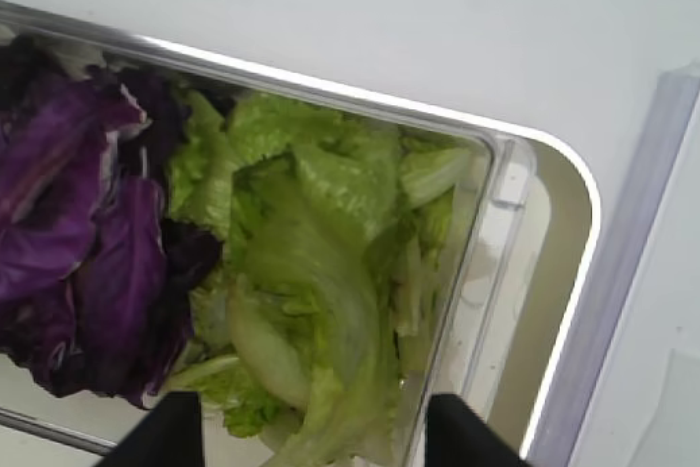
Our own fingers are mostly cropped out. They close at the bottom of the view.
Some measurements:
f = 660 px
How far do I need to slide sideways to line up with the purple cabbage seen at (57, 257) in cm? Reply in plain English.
The off-center distance of the purple cabbage seen at (57, 257) from the gripper centerline is 9.2 centimetres left.
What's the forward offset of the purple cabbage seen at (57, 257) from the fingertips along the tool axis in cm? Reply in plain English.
The fingertips would draw even with the purple cabbage seen at (57, 257) after a forward move of 12.4 centimetres.
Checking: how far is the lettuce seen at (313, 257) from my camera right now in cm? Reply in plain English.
The depth of the lettuce seen at (313, 257) is 20.8 centimetres.
